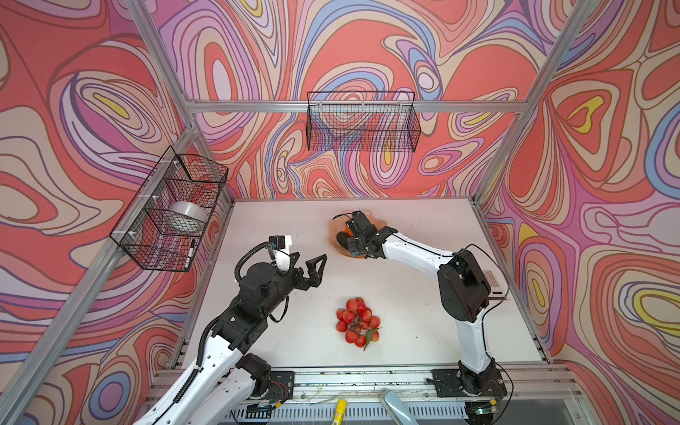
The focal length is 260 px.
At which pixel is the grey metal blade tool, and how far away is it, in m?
(390, 398), 0.683 m
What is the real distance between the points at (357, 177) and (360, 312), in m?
0.617
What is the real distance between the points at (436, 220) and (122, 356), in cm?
115.8
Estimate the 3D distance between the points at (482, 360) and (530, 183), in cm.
64.6
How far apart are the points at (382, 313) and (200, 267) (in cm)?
72.4
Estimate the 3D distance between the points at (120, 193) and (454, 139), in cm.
113.1
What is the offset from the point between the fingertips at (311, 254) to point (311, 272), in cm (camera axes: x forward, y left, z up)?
-9.7, -1.1, -3.1
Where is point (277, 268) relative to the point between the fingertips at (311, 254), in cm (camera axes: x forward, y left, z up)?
-10.9, 6.7, -1.9
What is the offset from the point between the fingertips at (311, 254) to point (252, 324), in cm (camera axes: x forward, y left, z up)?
-20.4, 9.2, -11.5
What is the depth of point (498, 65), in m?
0.845
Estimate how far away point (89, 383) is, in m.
0.565
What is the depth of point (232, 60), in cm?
83.2
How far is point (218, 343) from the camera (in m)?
0.487
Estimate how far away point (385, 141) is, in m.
1.060
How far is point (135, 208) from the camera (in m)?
0.689
